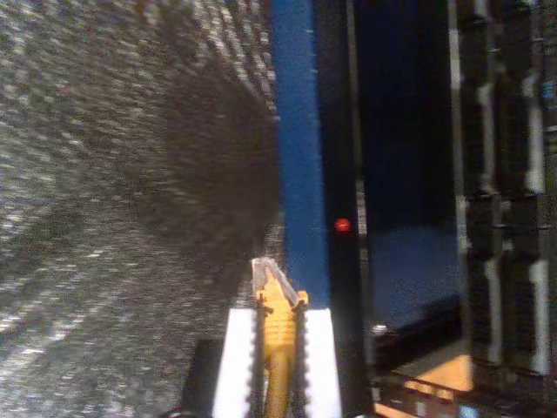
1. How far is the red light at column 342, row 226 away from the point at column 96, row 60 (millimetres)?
About 236 millimeters.
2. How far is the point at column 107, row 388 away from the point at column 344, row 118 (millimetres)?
About 268 millimeters.
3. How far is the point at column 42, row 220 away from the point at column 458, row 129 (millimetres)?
About 257 millimeters.
